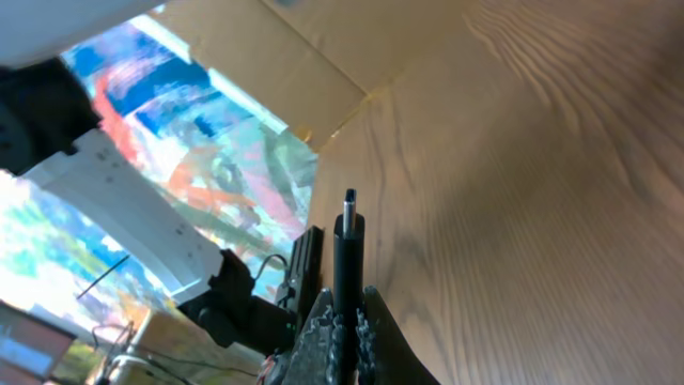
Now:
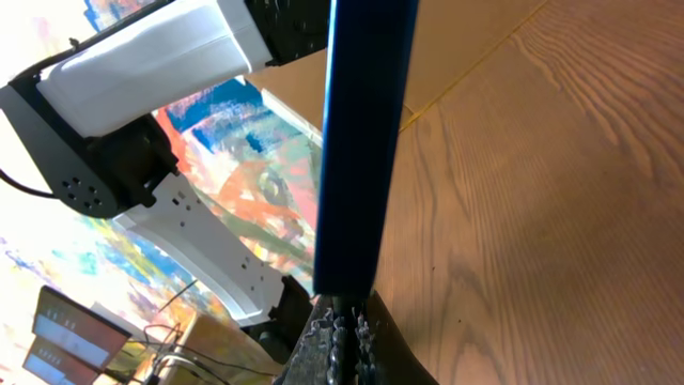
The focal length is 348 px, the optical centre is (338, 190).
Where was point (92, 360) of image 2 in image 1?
[34, 368]
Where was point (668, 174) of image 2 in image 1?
[593, 131]
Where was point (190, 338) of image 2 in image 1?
[145, 337]
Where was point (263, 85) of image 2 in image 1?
[210, 63]
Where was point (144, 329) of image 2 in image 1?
[93, 331]
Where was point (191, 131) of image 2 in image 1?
[135, 114]
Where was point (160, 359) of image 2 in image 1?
[111, 361]
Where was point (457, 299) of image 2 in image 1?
[401, 270]
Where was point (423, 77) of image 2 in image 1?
[375, 57]
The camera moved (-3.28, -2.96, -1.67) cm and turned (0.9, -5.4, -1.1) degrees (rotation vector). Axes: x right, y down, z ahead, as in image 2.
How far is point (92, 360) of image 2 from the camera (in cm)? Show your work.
Same point in image 1: (34, 368)
Lens distortion: small
With the camera's turn undone = (34, 368) rotated by (-0.9, 5.4, 1.1) degrees = (82, 356)
Disparity in x = 82 - 92 = -10 px
Pixels from centre = 82 - 338 = -256 px
Depth = (focal length * move right - pixels from centre * move ahead) / disparity = (348 * (-3.28) - (-256) * (-1.67)) / (-10) = (-1141.44 - 427.52) / (-10) = -1568.96 / (-10) = 156.9 cm
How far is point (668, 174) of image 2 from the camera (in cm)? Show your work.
Same point in image 1: (593, 131)
Lens distortion: small
With the camera's turn undone = (593, 131) rotated by (-0.9, 5.4, 1.1) degrees = (648, 138)
Disparity in y = 138 - 174 = -36 px
Pixels from centre = 138 - 190 = -52 px
Depth = (focal length * move down - pixels from centre * move ahead) / disparity = (348 * (-2.96) - (-52) * (-1.67)) / (-36) = (-1030.08 - 86.84) / (-36) = -1116.92 / (-36) = 31.0 cm
